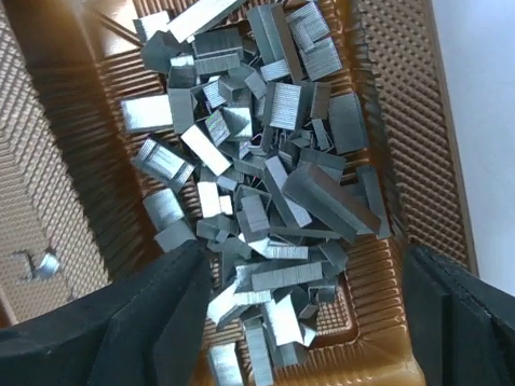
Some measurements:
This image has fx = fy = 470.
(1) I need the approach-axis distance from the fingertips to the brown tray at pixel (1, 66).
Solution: About 0.032 m
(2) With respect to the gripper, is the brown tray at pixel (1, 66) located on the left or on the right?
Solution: Left
